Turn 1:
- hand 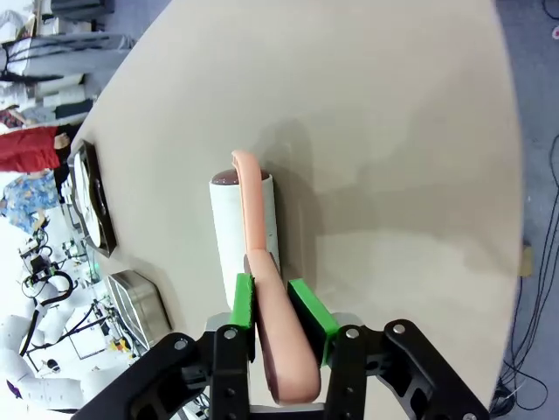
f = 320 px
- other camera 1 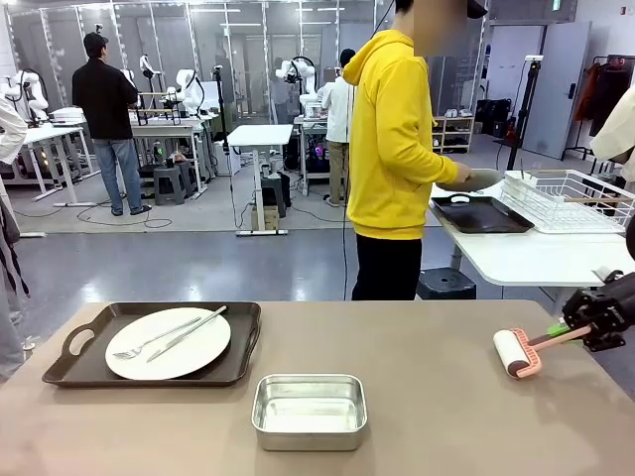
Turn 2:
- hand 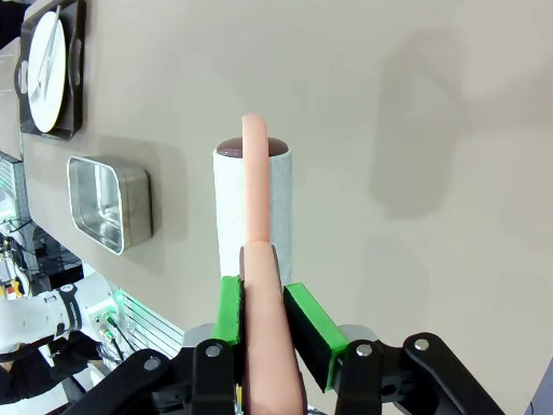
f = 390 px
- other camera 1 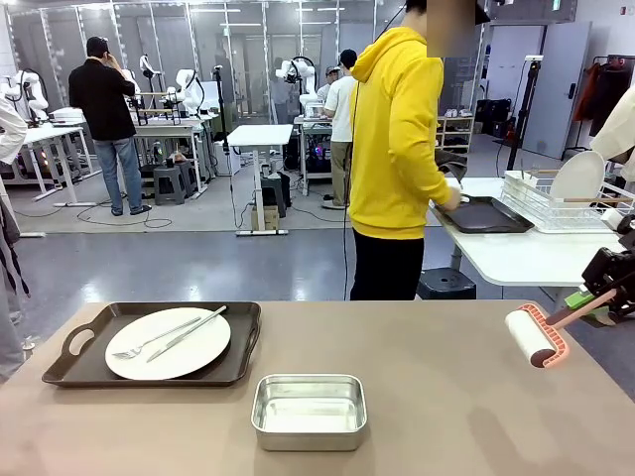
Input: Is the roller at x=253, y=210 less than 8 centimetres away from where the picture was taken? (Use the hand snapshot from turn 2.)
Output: No.
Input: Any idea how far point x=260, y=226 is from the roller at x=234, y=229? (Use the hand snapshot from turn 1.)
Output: 3.8 centimetres.
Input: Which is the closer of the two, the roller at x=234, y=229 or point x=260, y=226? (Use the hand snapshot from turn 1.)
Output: Point x=260, y=226.
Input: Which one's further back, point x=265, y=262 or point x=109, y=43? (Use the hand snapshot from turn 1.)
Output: Point x=109, y=43.
